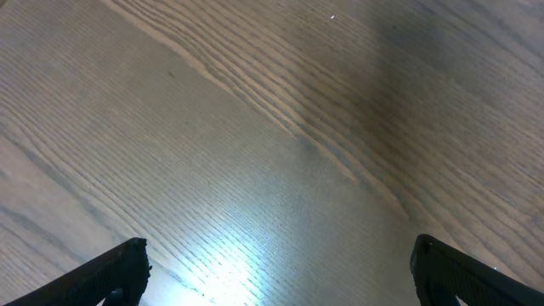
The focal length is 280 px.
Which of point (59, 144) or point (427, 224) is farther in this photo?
point (59, 144)

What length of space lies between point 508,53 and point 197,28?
12.78 inches

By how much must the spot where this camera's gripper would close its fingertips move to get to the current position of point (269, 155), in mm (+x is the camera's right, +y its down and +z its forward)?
(-4, -31, 190)

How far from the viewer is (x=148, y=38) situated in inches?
11.82

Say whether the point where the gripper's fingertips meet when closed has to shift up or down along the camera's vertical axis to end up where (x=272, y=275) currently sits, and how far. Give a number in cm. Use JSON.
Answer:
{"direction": "down", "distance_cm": 8.9}

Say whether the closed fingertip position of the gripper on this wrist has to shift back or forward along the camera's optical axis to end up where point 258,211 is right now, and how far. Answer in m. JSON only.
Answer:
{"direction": "forward", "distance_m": 0.187}

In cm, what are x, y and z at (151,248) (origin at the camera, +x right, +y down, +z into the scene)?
(-12.7, 9.9, 28.6)

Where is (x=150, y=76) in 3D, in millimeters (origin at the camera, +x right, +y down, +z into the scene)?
(-134, -83, 297)

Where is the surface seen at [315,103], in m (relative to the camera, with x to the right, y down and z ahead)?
(0.044, -0.052, 0.286)

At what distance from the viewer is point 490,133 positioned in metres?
0.275

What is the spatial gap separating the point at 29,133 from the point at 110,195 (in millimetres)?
117

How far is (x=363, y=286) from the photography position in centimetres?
27.2

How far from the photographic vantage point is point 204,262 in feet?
0.926

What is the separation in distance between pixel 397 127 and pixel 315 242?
0.470 feet

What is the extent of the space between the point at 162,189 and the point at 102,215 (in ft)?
0.235

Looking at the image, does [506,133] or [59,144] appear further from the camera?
[59,144]

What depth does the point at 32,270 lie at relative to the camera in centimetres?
29.3

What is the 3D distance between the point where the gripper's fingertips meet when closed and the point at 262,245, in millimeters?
194

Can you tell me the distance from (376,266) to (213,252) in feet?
0.537

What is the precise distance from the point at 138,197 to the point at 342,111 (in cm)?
23.2

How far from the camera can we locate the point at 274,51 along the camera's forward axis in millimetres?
292

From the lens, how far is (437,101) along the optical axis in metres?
0.279

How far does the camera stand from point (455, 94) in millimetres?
279

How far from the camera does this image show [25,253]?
29.4 centimetres
